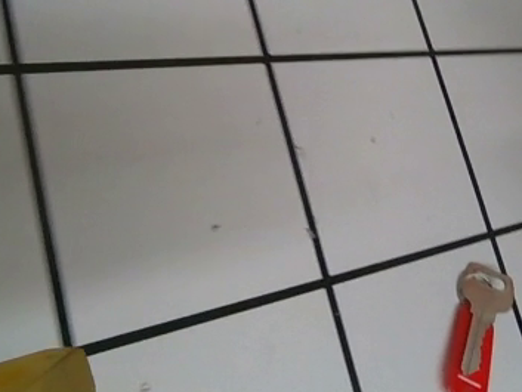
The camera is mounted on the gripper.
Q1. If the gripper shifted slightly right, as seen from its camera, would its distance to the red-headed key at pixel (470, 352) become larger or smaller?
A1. smaller

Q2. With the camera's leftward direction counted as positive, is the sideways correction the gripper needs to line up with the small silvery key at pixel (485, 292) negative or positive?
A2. negative

